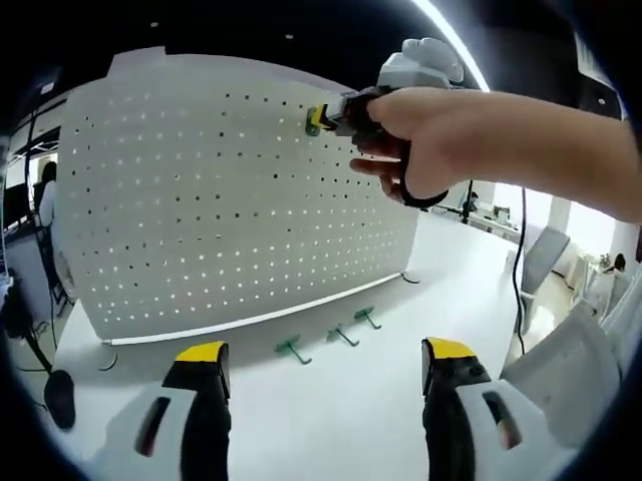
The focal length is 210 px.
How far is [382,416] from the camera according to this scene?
184 mm

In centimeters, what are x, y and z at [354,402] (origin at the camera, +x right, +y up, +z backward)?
(3.7, -19.2, -20.5)

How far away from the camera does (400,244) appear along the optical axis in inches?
19.87

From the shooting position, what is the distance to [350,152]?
1.059 feet

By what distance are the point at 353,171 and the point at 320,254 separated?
0.494 ft

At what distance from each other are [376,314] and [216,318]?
288 millimetres

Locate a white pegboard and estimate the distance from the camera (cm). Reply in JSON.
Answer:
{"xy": [230, 199], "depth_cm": 24.2}

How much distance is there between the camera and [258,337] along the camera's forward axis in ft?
0.973

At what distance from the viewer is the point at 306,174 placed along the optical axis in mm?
292

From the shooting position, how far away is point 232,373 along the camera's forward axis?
0.222 m

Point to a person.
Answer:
(45, 199)

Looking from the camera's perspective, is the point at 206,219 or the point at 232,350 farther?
the point at 232,350

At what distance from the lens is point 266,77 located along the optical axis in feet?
0.664

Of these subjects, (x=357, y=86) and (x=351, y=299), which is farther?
(x=357, y=86)

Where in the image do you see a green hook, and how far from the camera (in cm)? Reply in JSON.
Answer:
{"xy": [313, 122], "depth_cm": 25.7}

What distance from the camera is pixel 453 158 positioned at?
98mm

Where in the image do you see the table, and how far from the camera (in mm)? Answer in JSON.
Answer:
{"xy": [332, 421], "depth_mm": 178}

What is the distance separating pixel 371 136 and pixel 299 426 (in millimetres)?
320

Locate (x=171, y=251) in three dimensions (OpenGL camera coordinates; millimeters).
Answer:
(-191, -7, -215)

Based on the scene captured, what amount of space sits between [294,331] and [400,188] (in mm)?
265

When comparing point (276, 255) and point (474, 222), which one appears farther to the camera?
point (474, 222)
